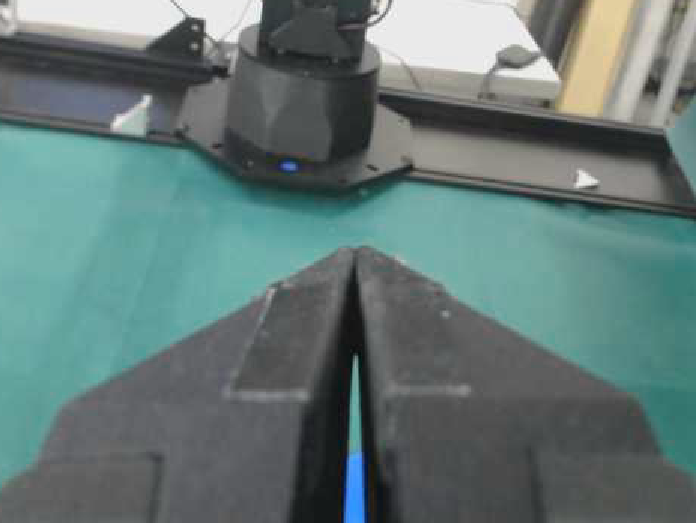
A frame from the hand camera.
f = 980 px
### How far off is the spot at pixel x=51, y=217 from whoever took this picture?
67.2 cm

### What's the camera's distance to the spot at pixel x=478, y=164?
85.1 cm

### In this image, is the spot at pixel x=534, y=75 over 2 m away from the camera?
no

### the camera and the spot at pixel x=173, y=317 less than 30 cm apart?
no

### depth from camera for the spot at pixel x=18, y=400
51.6 cm

